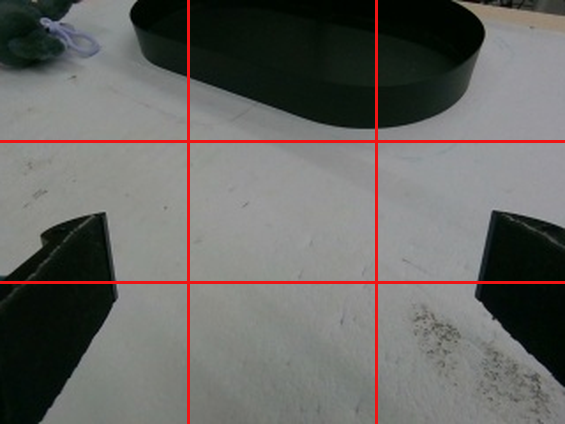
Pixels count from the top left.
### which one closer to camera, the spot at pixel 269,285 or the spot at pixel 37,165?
the spot at pixel 269,285

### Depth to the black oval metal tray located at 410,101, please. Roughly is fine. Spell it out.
twenty-three centimetres

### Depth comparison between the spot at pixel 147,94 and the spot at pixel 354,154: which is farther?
the spot at pixel 147,94

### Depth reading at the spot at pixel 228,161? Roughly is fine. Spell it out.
twenty-three centimetres

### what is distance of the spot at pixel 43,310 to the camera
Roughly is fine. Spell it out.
six centimetres

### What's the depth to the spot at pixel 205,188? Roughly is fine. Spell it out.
twenty-two centimetres

